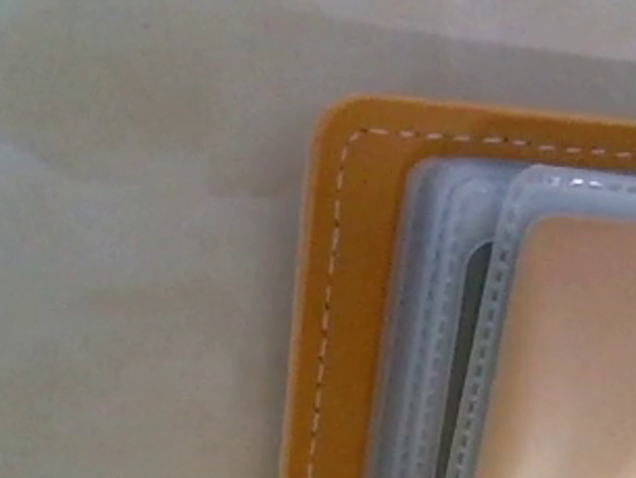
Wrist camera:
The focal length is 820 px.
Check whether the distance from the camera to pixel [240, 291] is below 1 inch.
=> no
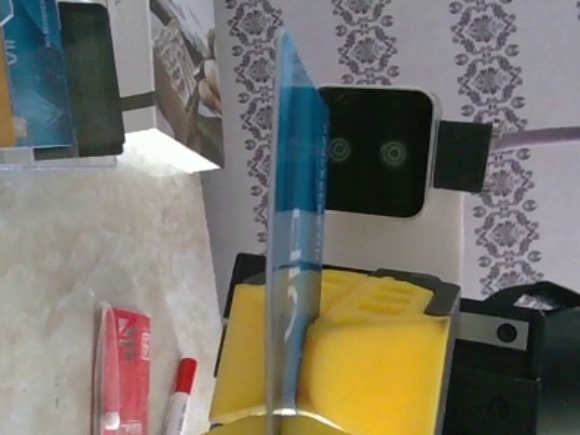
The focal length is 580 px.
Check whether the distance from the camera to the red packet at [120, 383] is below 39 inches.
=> yes
